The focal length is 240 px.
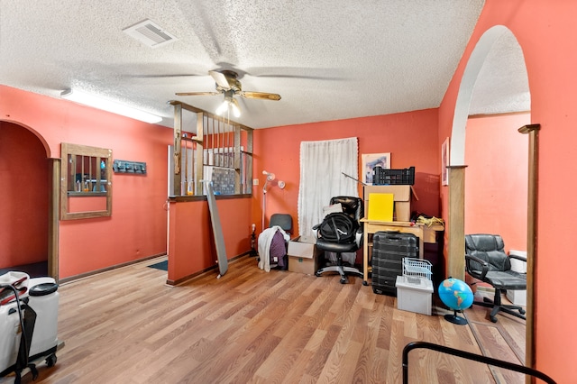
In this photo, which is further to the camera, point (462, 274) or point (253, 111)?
point (253, 111)

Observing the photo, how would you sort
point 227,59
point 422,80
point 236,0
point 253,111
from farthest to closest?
point 253,111
point 422,80
point 227,59
point 236,0

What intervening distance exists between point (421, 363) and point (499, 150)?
303 cm

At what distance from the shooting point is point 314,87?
3021 mm

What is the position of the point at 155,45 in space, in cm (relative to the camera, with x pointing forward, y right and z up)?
(210, -115, 127)

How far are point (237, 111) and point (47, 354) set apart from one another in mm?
2760

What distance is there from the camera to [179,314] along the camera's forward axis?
8.45 ft

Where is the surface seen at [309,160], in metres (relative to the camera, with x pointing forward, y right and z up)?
(4.57, 0.40, 0.59)

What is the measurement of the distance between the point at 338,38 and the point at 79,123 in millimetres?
3853

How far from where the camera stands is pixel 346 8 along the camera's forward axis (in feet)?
5.48

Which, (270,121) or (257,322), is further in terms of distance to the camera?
(270,121)

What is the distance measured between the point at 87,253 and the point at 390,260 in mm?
4360

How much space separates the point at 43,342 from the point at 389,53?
3639 mm

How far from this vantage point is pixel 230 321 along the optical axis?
2443 millimetres

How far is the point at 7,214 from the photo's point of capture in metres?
3.74

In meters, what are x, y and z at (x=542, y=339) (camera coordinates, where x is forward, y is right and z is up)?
(1.02, 1.07, -0.62)

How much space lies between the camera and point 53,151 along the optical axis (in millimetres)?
3328

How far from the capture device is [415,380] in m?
1.68

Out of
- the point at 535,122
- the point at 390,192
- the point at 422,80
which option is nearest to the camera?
the point at 535,122

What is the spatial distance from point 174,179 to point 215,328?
7.06 feet

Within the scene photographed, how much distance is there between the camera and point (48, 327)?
1.80 meters

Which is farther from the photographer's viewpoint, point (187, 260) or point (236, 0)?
point (187, 260)

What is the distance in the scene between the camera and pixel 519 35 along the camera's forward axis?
1183mm
